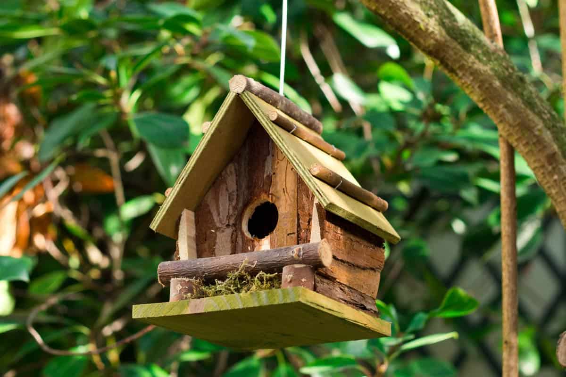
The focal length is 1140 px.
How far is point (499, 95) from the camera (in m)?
0.90
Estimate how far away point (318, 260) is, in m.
0.81
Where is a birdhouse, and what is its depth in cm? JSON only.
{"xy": [271, 233], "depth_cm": 87.6}
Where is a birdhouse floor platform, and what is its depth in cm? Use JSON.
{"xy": [263, 318], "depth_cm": 82.7}
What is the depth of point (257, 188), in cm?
90.3
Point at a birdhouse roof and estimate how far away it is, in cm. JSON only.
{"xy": [286, 141], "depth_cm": 85.2}
